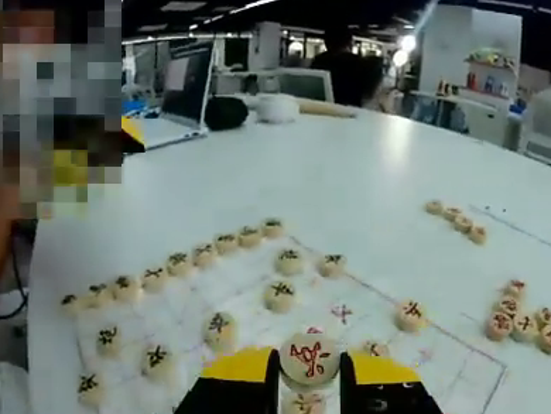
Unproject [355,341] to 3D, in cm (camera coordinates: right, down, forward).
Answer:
(5.9, 10.3, 20.5)

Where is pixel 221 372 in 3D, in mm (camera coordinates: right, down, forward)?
(-19, 54, 87)

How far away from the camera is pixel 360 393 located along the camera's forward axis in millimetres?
78

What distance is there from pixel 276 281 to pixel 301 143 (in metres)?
0.476

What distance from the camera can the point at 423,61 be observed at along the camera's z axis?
3961 millimetres

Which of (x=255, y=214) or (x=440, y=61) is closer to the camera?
(x=255, y=214)

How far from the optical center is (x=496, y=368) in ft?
0.515

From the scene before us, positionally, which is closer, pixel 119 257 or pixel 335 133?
pixel 119 257

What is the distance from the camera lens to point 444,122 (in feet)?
10.593

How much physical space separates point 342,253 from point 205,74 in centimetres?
61.5

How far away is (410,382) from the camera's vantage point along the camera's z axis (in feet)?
0.252

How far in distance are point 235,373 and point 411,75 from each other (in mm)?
5171

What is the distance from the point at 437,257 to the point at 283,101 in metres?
0.729

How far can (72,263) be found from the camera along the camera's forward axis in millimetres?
287

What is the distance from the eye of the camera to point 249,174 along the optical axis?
0.513 meters

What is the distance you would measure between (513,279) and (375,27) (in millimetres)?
5378

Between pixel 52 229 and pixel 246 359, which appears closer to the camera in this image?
pixel 246 359

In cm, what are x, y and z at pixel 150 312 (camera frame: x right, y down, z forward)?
(-11.1, 9.1, 23.2)

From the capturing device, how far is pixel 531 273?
0.804 ft

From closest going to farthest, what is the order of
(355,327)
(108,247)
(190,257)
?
(355,327) < (190,257) < (108,247)

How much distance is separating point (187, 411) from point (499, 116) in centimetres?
327.0

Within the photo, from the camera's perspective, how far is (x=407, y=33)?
13.357 feet

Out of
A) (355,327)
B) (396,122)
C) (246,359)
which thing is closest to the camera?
(246,359)
